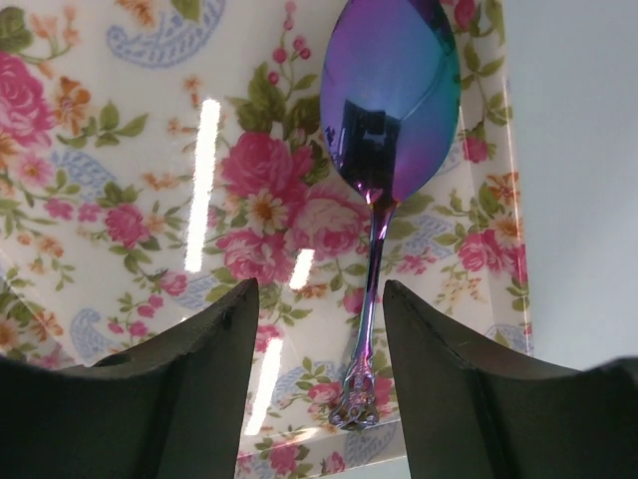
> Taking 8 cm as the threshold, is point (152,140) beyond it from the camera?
Yes.
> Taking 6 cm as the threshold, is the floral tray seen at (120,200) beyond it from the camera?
Yes.
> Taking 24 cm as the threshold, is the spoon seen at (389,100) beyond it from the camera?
No.
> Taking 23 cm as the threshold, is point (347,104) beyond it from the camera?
No.
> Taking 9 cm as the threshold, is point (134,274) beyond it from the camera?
Yes.
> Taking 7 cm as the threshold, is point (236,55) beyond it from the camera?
Yes.
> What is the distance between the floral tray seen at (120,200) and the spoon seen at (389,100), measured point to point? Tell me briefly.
Roughly 10.3 cm in a straight line.
